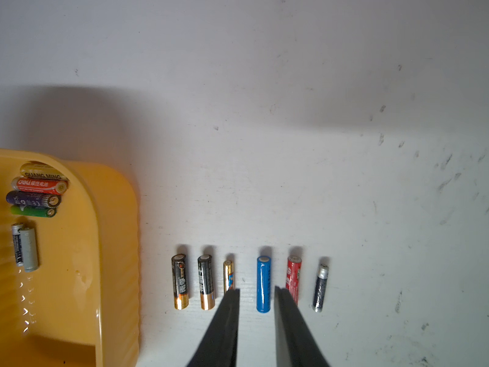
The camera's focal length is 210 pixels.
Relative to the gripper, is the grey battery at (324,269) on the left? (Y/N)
N

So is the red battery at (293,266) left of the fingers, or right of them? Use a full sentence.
To center on the red battery at (293,266), the arm must translate right.

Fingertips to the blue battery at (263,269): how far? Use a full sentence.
The blue battery at (263,269) lies roughly 4 inches from the fingertips.

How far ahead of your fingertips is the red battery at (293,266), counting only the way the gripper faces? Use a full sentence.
The remaining forward travel before the fingers are even with the red battery at (293,266) is 3 inches.

